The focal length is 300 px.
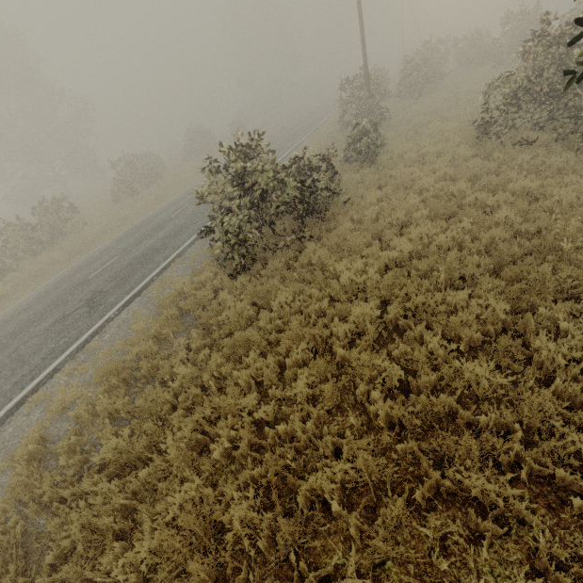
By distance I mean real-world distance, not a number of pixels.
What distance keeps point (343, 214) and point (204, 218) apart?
760 cm

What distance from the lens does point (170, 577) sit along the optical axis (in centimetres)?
350

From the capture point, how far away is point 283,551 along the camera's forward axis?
347 centimetres

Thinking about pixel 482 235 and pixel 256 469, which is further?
pixel 482 235

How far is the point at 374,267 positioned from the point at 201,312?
4.68 meters

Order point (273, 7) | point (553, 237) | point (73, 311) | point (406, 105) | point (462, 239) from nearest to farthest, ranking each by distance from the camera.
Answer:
point (553, 237), point (462, 239), point (73, 311), point (406, 105), point (273, 7)

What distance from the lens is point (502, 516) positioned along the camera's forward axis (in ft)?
11.0

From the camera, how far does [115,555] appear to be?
13.0 ft

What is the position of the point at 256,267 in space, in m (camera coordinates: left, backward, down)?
(1.08, -9.32, -0.73)

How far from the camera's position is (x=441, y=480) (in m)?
3.56

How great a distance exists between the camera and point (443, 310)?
5.39m

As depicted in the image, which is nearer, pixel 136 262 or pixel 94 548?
pixel 94 548

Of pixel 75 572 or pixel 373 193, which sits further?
pixel 373 193

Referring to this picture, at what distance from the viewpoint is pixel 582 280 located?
539 centimetres

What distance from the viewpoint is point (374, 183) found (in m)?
12.1

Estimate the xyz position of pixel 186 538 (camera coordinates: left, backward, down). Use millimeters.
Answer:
(1288, -3706, 3036)

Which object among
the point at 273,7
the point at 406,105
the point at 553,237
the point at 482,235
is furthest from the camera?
the point at 273,7

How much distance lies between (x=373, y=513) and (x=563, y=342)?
3580mm

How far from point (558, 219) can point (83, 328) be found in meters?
12.9

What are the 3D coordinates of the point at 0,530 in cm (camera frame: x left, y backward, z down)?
(451, -467, 371)

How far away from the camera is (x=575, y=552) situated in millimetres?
2985
